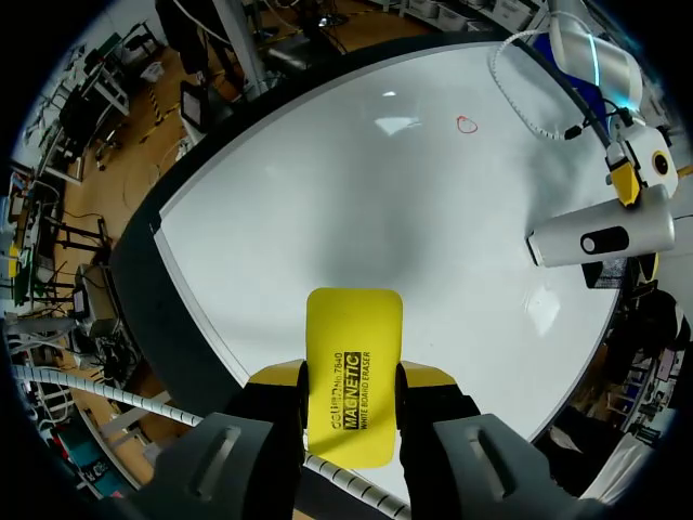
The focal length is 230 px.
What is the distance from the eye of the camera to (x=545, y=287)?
207 millimetres

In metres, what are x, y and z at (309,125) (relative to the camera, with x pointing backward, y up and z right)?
(-0.215, 0.155, -0.048)

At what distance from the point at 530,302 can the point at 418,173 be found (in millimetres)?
196

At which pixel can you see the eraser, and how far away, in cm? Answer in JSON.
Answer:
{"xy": [352, 368], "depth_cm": 9.1}

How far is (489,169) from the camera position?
0.216m

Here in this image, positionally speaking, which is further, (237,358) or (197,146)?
(197,146)

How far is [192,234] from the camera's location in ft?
0.667

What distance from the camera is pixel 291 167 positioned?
21.1cm

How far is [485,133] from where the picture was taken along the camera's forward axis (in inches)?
8.68

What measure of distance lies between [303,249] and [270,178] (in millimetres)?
84

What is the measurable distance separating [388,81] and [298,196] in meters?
0.199

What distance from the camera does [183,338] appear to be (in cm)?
19.5

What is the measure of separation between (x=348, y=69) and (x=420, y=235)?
250 mm

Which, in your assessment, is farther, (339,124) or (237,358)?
(339,124)

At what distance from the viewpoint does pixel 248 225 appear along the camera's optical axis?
0.205m

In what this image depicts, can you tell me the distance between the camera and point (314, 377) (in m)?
0.092

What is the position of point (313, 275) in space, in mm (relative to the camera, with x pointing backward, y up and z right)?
(-202, -9, -35)
